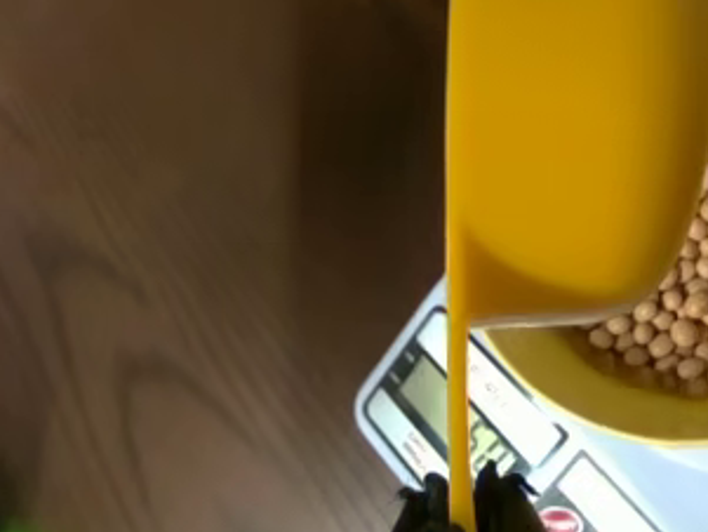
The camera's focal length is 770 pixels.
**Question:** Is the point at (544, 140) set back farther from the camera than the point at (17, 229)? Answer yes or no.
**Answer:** no

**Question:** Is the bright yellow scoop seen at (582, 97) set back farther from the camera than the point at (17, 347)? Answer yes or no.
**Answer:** no

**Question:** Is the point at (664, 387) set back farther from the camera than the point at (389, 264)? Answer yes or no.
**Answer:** no

